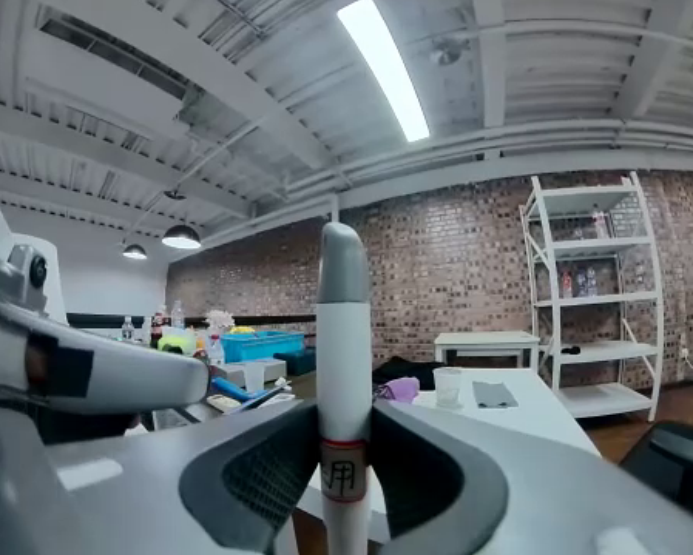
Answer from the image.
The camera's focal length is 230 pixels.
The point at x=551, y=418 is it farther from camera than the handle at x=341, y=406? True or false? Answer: true
